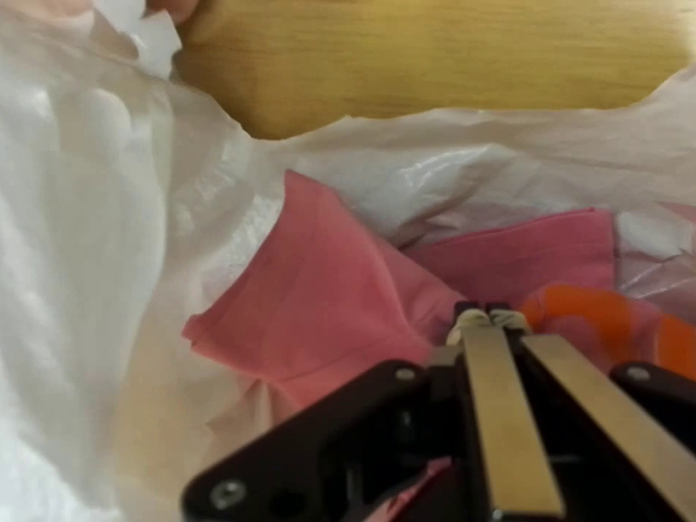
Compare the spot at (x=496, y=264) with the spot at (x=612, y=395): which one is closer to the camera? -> the spot at (x=612, y=395)
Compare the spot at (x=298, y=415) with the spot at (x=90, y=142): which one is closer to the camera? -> the spot at (x=298, y=415)
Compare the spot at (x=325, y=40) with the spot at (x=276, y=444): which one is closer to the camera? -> the spot at (x=276, y=444)
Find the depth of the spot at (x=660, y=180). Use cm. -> 20.9 cm
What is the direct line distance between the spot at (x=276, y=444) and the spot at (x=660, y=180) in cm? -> 19.2 cm
